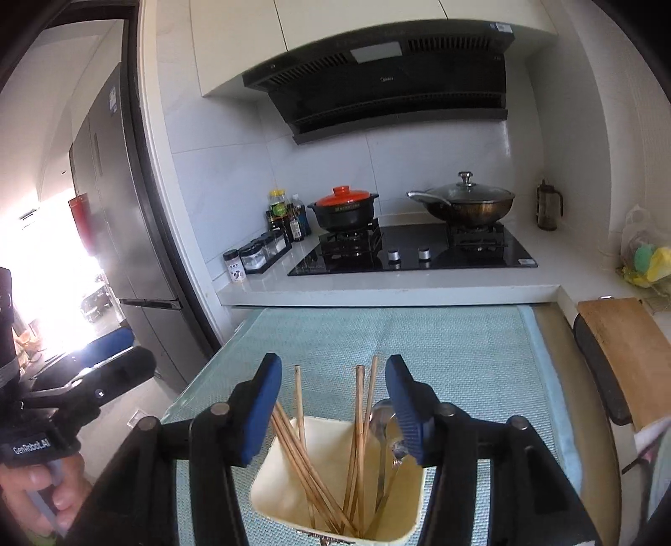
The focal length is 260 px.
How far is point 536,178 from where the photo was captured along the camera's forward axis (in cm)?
74.8

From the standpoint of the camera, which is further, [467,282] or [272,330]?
[272,330]

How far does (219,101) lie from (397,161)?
0.786m

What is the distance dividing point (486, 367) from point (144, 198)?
103.3 cm

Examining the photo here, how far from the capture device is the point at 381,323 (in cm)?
58.8

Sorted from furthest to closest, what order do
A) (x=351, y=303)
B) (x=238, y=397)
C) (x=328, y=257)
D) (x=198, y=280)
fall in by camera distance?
(x=328, y=257) → (x=198, y=280) → (x=351, y=303) → (x=238, y=397)

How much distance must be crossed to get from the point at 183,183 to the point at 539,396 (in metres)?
1.040

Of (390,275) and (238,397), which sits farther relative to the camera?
(390,275)

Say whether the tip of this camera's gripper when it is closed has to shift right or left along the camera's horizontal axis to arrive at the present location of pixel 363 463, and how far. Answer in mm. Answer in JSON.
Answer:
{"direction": "right", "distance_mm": 33}

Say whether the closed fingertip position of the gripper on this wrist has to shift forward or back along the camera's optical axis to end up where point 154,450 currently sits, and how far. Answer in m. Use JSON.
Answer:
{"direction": "back", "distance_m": 0.077}

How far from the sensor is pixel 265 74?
23.43 inches

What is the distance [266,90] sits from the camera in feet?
2.364

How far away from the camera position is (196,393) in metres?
0.496

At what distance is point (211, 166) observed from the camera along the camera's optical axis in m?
0.784

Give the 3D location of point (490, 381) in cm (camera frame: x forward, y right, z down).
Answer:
(37.0, 27.7, 15.8)

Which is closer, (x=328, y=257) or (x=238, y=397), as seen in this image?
(x=238, y=397)

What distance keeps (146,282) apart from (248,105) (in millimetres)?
917

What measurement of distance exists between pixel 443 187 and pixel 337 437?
0.787 meters

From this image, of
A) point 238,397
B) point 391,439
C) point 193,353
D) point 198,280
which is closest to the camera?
point 238,397

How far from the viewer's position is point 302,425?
26.1 centimetres

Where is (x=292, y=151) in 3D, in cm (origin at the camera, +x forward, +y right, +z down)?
(106.8, -18.2, -64.5)

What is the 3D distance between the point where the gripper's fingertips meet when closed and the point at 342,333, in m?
0.465

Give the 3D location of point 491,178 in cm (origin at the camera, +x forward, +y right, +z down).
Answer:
(84.2, 66.1, -46.2)

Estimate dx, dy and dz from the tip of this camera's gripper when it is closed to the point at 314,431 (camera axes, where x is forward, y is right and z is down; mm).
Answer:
(133, -20, 124)

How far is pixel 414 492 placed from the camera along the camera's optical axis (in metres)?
0.170

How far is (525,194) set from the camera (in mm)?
804

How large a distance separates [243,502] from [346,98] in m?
1.136
